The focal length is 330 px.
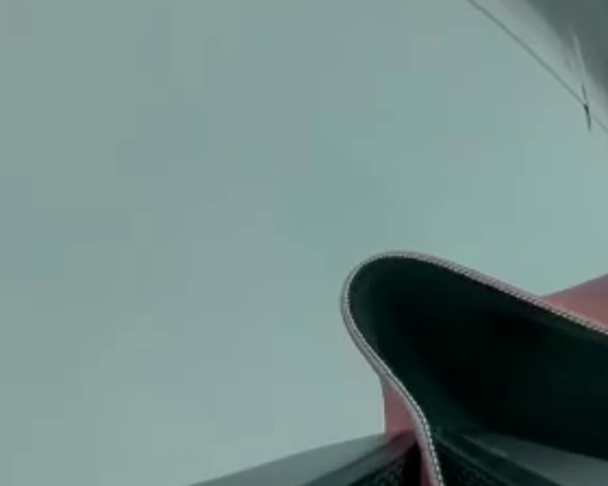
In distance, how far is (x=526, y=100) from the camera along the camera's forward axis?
36.42 inches

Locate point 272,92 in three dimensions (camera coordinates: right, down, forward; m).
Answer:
(-0.062, -0.256, 0.560)

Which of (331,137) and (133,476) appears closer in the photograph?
(133,476)

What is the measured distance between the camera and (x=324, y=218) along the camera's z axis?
563 mm

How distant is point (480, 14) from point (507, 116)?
1.307 ft

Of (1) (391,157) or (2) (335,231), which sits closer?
(2) (335,231)

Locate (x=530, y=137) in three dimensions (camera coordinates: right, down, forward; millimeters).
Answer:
(729, -379, 897)

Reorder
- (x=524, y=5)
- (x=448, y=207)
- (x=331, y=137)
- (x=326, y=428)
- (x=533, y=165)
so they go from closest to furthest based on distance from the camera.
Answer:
(x=326, y=428) → (x=331, y=137) → (x=448, y=207) → (x=533, y=165) → (x=524, y=5)

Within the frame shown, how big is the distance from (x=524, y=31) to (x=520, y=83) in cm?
33.3

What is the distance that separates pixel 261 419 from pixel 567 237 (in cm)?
114.3

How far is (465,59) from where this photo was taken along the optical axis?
808 mm

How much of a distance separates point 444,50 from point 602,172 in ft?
3.834

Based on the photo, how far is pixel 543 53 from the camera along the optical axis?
41.37 inches

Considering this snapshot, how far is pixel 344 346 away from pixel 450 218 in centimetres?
38.0

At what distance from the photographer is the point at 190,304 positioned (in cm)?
46.2

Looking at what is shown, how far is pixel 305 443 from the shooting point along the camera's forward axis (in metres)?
0.481

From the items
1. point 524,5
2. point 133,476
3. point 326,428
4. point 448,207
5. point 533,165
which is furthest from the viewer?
point 524,5

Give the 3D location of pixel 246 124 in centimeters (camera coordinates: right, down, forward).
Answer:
(-9.6, -18.7, 53.3)

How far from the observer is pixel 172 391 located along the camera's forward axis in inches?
17.00

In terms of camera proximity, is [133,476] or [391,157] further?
[391,157]

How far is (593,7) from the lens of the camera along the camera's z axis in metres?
1.174

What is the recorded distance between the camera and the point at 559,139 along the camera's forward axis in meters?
0.996

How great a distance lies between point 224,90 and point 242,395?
46.7 cm
